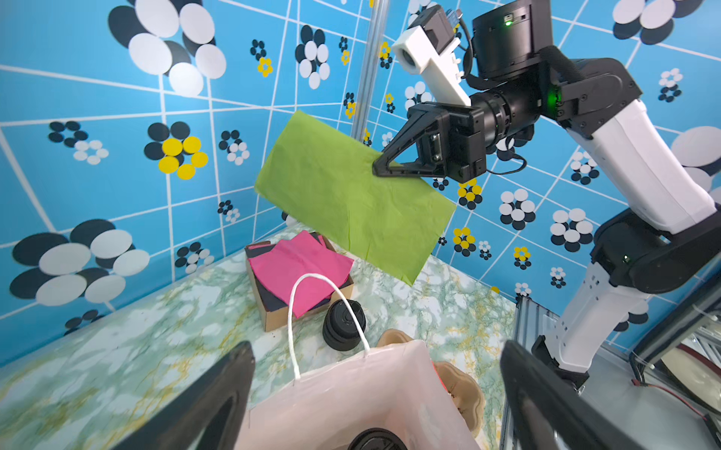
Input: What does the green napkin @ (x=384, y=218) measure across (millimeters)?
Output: 82
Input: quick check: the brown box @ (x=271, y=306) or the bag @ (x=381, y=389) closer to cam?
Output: bag
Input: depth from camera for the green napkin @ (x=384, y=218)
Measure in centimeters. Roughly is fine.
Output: 27
